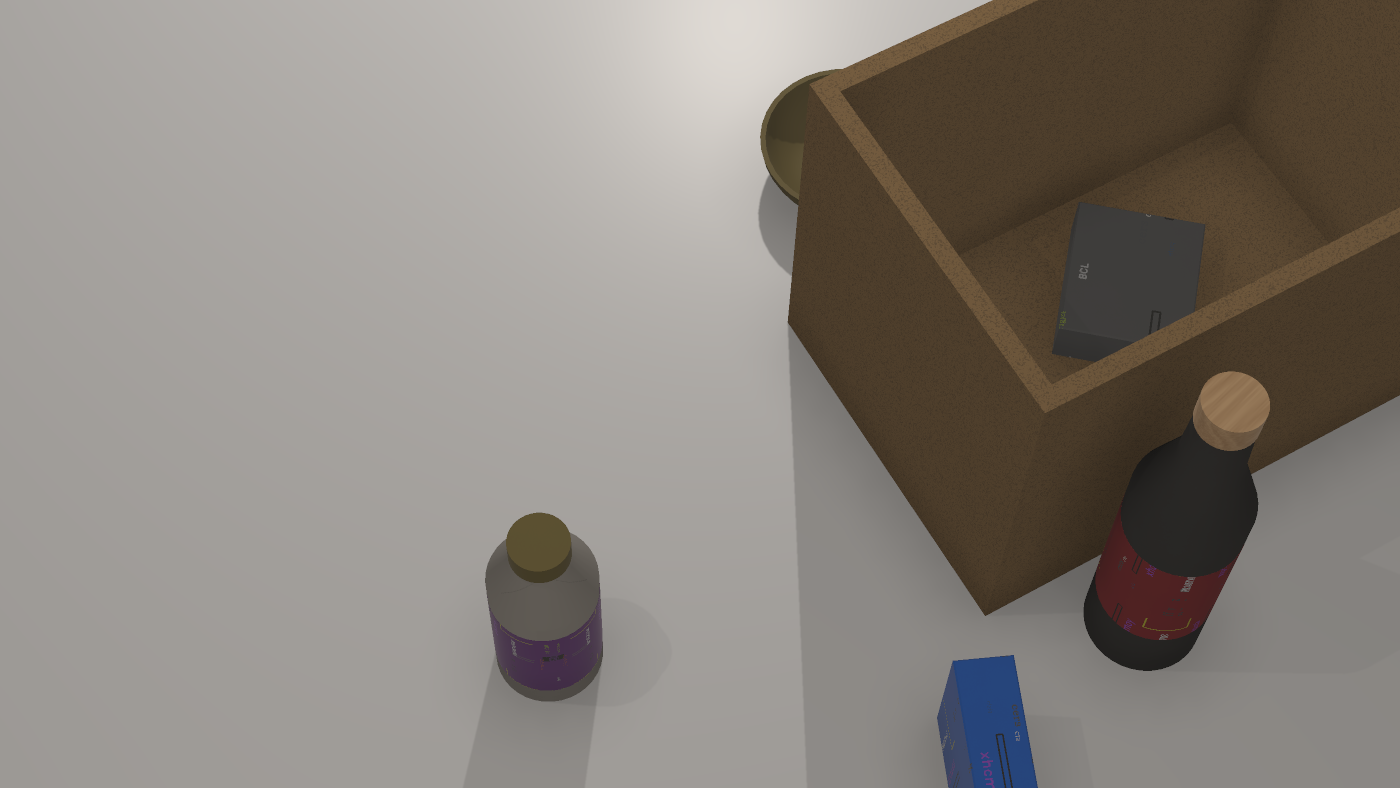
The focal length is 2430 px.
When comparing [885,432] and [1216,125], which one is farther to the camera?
[1216,125]

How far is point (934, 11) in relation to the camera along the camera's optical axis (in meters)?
1.432

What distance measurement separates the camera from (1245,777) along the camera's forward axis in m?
1.206

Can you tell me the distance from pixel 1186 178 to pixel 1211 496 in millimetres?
336

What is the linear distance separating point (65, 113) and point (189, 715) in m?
0.381

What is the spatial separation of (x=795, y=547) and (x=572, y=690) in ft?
0.463

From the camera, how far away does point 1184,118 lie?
1.355 meters

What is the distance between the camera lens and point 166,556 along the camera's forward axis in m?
1.255

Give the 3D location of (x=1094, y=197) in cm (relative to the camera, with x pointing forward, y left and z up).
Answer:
(136.7, -22.2, 11.1)

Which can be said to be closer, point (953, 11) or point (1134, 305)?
point (1134, 305)

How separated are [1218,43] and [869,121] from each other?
242 mm

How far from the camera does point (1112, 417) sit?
1.102 metres

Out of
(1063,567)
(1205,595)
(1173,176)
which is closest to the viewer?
(1205,595)

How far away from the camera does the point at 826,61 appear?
1413mm

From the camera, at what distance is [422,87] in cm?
140.0

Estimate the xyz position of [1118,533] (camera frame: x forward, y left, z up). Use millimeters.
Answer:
(1152, -199, -66)

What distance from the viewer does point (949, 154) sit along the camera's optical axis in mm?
1243
